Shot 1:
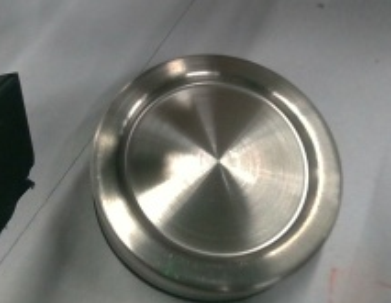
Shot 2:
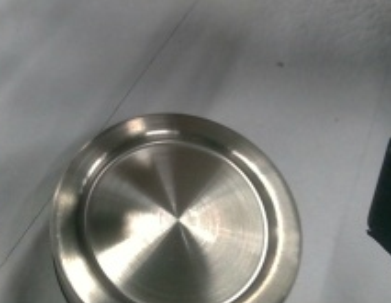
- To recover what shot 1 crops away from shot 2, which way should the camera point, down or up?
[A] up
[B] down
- A
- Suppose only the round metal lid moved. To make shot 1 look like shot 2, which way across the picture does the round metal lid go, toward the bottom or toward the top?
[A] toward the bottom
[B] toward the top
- A
